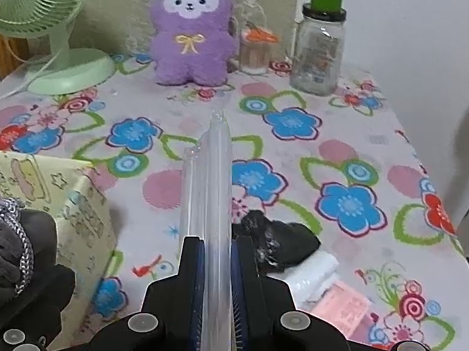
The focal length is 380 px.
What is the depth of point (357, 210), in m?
0.383
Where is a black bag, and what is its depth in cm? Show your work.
Location: (282, 239)
Edges: (255, 210), (297, 265)
Size in the image = sqrt((297 - 255)**2 + (265 - 210)**2) = 69 px
True size ~ 6.1 cm
Depth = focal length * true size / size in the image = 380 * 6.1 / 69 = 33.6 cm
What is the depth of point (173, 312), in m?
0.083
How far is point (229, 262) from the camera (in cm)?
11.7
